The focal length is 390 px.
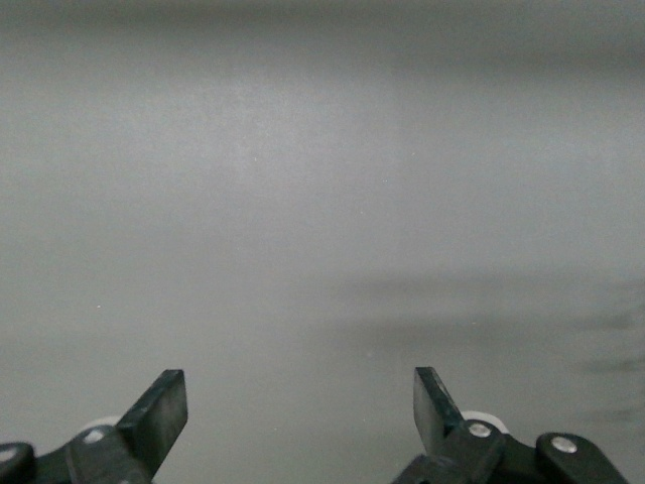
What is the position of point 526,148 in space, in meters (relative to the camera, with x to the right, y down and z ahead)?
(0.273, -0.132, 0.527)

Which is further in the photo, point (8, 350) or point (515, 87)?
point (8, 350)

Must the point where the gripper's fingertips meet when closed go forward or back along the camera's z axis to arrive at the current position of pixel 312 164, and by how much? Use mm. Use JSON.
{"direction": "forward", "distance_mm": 368}

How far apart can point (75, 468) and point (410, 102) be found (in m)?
0.522

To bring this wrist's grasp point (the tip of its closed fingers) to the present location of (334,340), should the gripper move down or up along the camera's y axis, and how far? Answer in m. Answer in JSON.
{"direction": "down", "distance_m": 0.074}

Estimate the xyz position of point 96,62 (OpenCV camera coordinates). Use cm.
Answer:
(-30.7, -24.6, 51.7)

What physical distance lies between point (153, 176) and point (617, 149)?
63.4 cm

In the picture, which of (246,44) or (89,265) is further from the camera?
(89,265)

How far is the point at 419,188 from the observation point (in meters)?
0.535

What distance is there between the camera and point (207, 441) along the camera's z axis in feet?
1.938

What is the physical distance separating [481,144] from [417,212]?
0.124m

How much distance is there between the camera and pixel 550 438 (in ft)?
0.328

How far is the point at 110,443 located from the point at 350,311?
1.540ft

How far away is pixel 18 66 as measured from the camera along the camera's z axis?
20.43 inches

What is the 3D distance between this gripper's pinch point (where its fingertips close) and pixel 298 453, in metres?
0.498

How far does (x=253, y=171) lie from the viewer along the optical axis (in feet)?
1.753

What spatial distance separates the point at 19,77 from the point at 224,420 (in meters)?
0.558

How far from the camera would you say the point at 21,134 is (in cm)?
53.1

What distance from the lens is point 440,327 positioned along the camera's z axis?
1.845ft

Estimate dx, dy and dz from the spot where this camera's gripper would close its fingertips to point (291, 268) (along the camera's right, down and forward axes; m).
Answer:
(-0.037, -0.031, 0.388)

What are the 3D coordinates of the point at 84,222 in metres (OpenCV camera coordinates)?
(-0.341, -0.034, 0.547)

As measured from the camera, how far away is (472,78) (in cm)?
51.5

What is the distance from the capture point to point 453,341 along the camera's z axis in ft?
1.854

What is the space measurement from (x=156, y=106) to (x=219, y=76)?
9.4 centimetres
